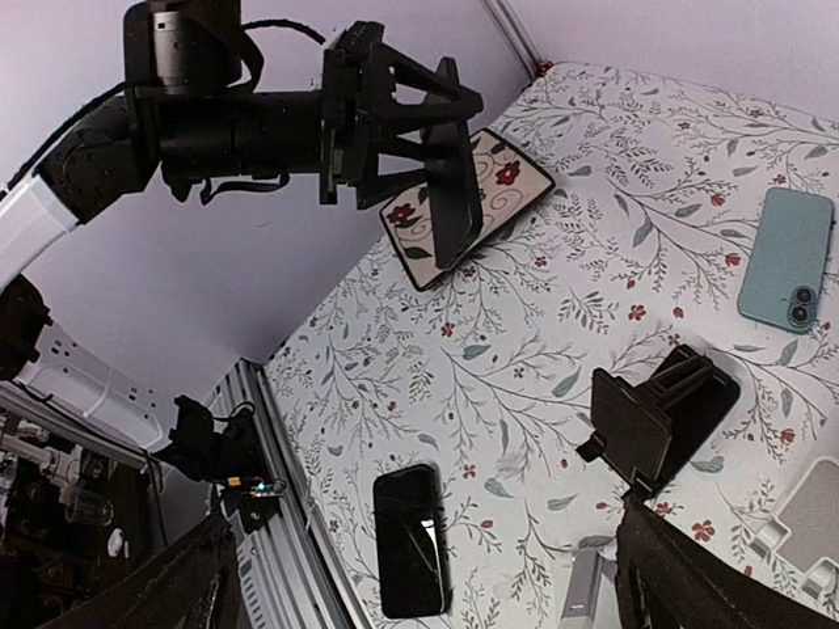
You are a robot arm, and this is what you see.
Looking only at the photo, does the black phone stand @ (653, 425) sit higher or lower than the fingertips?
Higher

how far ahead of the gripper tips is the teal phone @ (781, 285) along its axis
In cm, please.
Approximately 20.7 cm

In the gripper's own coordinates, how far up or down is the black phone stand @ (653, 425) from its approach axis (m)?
0.071 m down

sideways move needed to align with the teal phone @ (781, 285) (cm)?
30.0 cm right

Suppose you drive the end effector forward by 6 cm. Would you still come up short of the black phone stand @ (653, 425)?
Yep

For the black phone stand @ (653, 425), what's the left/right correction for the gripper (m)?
0.134 m right

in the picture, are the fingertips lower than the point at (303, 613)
Nope

